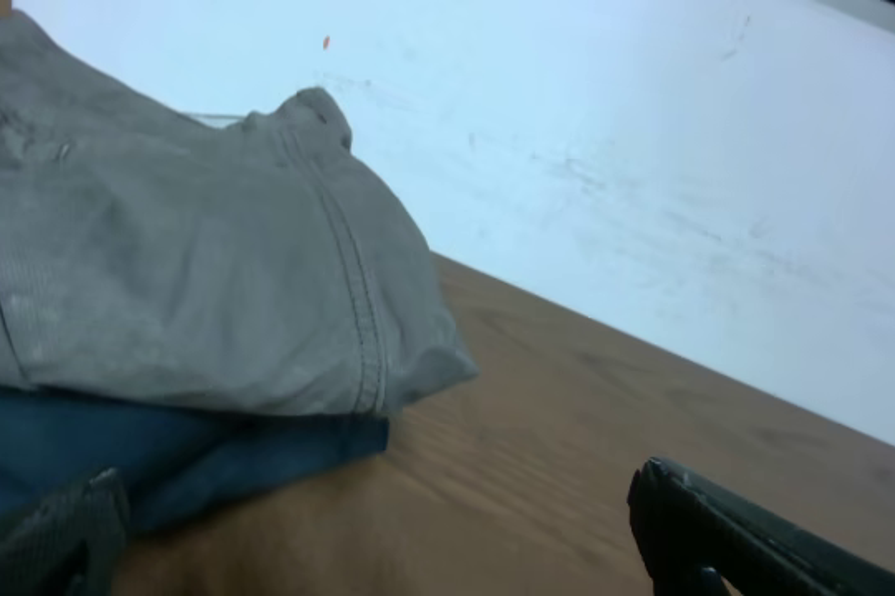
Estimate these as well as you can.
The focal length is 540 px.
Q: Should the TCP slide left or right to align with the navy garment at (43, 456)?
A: left
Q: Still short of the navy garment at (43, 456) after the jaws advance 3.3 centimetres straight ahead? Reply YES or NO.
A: YES
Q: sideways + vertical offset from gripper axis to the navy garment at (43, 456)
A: left: 9.8 centimetres, down: 3.9 centimetres
